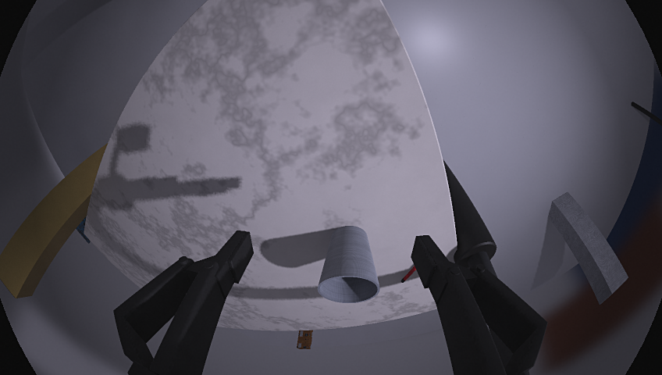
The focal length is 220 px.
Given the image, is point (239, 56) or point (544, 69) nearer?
point (239, 56)

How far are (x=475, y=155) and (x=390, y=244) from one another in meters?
1.261

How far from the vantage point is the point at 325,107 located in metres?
0.220

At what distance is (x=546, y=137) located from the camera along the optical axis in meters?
1.033

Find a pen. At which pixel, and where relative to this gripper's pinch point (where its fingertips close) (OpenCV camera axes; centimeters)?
[408,274], offset (15.2, 13.9, 27.1)

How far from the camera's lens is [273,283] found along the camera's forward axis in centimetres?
45.0

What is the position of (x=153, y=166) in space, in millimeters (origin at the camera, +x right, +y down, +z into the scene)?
(-300, -36, 279)

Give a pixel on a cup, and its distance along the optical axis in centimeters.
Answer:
(349, 263), 25.4 centimeters

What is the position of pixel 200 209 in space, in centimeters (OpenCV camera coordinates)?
(-22.6, 3.8, 32.8)

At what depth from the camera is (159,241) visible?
1.354ft

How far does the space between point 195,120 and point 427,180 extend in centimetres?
31.2

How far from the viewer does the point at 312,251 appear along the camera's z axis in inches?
14.33

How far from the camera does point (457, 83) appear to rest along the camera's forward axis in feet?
3.176

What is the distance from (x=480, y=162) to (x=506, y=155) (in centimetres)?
23.4

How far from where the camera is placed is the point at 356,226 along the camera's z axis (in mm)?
321

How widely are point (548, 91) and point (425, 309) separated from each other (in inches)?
63.70

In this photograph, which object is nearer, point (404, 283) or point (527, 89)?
point (404, 283)

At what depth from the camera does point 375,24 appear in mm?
165

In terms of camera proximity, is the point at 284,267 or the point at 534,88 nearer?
the point at 284,267
